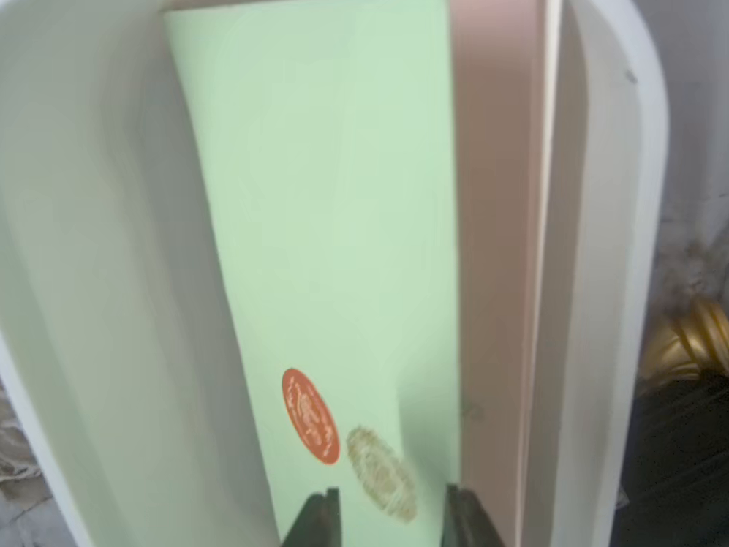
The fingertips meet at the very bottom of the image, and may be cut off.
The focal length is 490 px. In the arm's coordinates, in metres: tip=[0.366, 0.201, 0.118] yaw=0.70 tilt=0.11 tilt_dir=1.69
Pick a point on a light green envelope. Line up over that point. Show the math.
Light green envelope: at (317, 83)
Spot straight below the gripper: (391, 443)
Offset right in the image ~ -0.015 m
Offset up in the image ~ 0.073 m
Image right, in the arm's axes = (cos(yaw), sin(yaw)) = (cos(0.70), sin(0.70)) = (0.765, 0.644)
Image up, in the arm's axes = (-sin(yaw), cos(yaw)) = (-0.644, 0.765)
Move = offset right * image right + offset up * image up = -0.015 * (0.765, 0.644) + 0.073 * (-0.644, 0.765) = (-0.058, 0.046) m
Target = tip + move = (0.366, 0.201) + (-0.058, 0.046) = (0.308, 0.247) m
Distance to move = sqrt((-0.058)**2 + 0.046**2) = 0.074 m
Lined up before the move (within 0.02 m)? 0.074 >= 0.02, so no
